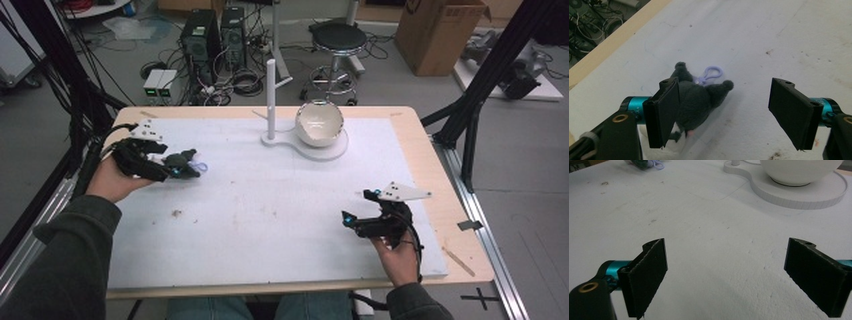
Query: Depth reading at the plush toy at x=698, y=100? Give it in centimetres.
Result: 17.1 centimetres
Query: So which is further, point x=583, y=103 or point x=668, y=19?
Result: point x=668, y=19
Query: Estimate how far from the lens point x=740, y=117 is. Give it in centimetres.
Result: 20.1 centimetres
Query: How far do you reckon the plush toy at x=698, y=100 is from point x=746, y=123? Give it in centimetres.
Result: 7.7 centimetres
Query: How far is it from point x=668, y=19 over to point x=740, y=117? Give it in centimetres.
Result: 24.5 centimetres
Query: What's the depth of point x=773, y=61 in this frame? Give it in centimetres.
Result: 22.8 centimetres
